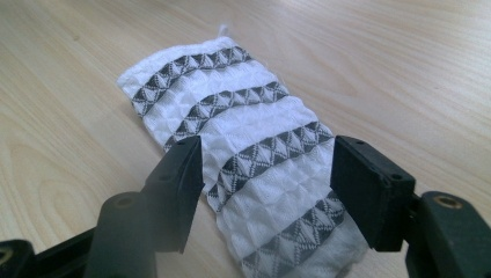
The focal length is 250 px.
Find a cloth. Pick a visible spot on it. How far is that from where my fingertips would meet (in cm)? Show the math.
Where the fingertips would meet: at (265, 153), depth ~ 11.2 cm
Cloth: at (202, 90), depth ~ 13.2 cm
Ahead = object depth - fingertip depth = 13.2 - 11.2 = 2.0 cm
Right of the fingertips ~ -3.1 cm
Down from the fingertips ~ -3.2 cm
Distance = sqrt(ahead**2 + right**2 + down**2) = sqrt(2.0**2 + (-3.1)**2 + (-3.2)**2) = 4.9 cm
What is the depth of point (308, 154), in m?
0.098
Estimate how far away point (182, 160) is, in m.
0.077
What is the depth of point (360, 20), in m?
0.202
